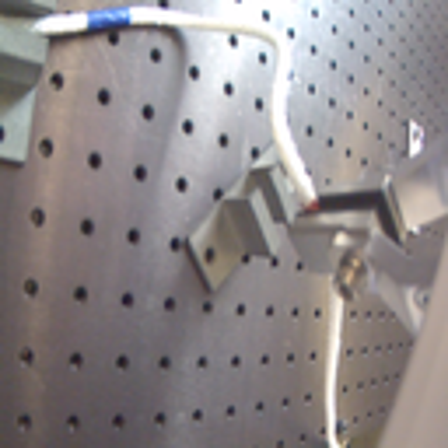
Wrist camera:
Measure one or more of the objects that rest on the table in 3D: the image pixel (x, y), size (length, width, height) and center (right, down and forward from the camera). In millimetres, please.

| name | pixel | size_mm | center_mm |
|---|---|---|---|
| gray plastic bracket | [246, 218] | [71, 38, 29] | [15, -2, 210] |

